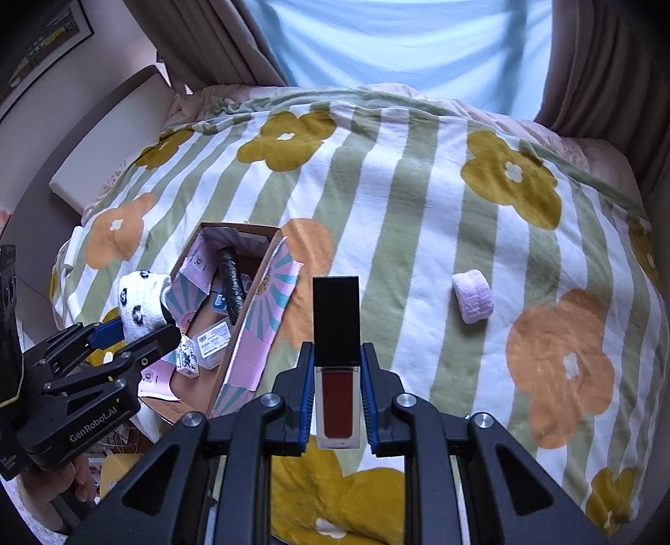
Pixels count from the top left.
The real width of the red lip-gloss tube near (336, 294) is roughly 2.1 centimetres.
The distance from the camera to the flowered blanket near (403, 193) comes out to 45.4 centimetres.
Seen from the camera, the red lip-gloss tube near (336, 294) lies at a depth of 11.4 centimetres.
